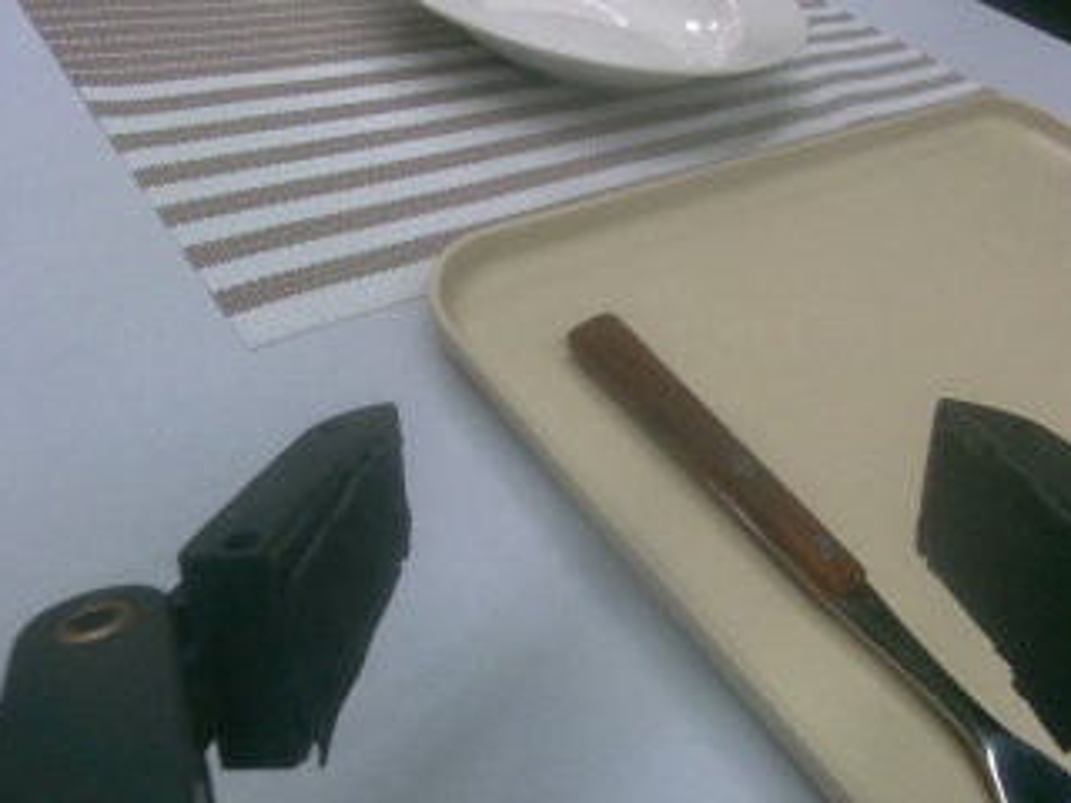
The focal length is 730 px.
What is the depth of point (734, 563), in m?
0.175
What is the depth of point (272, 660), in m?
0.065
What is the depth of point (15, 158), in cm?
22.9
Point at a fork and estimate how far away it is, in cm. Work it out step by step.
Location: (754, 503)
Opposite edges: (809, 590), (847, 552)
Span in the image = √((847 − 809)² + (590 − 552)²) = 54 px
Actual span ≈ 1.3 cm
Distance = focal length × actual span / span in the image = 730 × 1.3 / 54 = 17.6 cm
